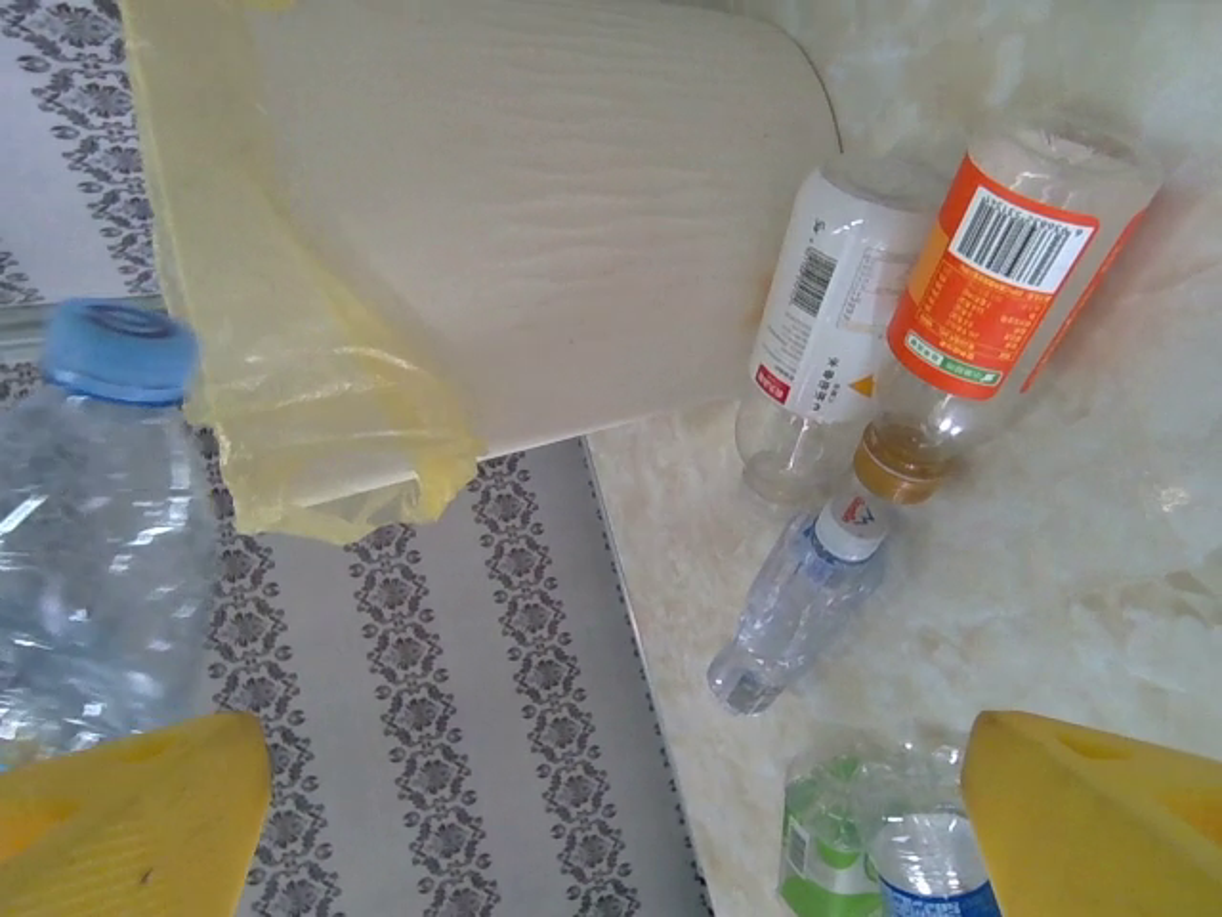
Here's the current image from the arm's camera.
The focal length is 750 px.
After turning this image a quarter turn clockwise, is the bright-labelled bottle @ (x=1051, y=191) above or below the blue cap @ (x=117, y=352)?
below
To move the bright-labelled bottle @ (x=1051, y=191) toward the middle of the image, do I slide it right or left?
left
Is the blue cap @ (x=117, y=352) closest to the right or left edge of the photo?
left
